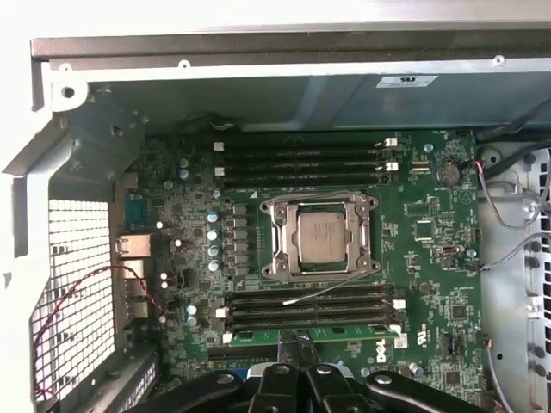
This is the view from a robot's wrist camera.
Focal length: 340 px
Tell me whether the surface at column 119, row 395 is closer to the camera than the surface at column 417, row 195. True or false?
True
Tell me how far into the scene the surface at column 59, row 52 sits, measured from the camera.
14.1 cm
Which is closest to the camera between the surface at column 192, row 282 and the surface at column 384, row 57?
The surface at column 384, row 57
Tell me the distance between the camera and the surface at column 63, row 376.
17.7 cm
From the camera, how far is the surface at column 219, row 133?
29.2 cm
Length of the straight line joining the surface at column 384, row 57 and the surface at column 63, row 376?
22.3 cm
